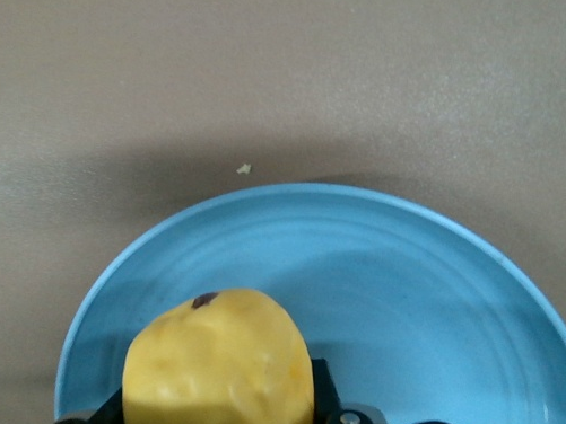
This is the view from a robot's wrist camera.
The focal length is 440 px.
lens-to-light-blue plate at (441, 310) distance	16.2 centimetres
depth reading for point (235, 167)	17.0 centimetres
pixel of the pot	can't see any pot
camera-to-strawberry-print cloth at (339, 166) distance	not in view
